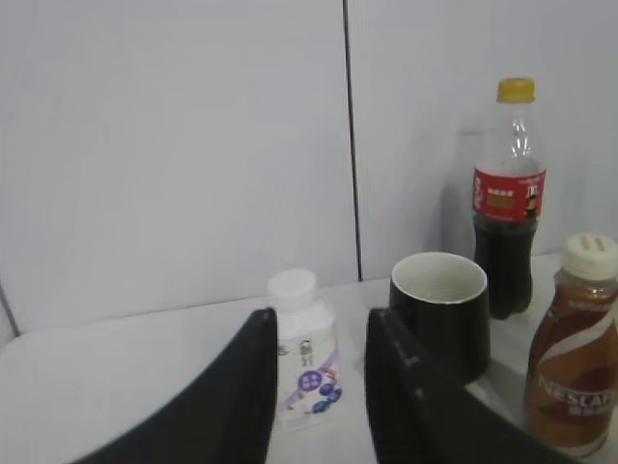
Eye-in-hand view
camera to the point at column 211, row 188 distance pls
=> Its depth is about 49.4 centimetres.
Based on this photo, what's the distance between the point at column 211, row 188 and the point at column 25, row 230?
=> 18.9 centimetres or so.
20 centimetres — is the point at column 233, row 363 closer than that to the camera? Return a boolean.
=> true
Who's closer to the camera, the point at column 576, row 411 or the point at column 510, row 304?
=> The closer one is the point at column 576, row 411.
